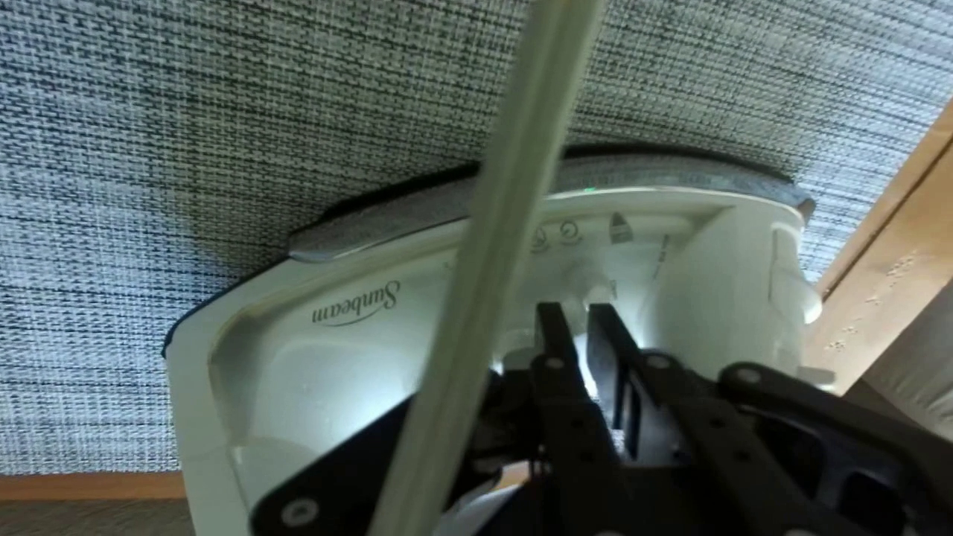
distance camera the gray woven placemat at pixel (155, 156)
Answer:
approx. 17.9 centimeters
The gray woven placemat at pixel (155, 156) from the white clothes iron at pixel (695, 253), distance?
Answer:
approx. 18.1 centimeters
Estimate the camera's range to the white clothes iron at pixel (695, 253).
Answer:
approx. 18.2 centimeters
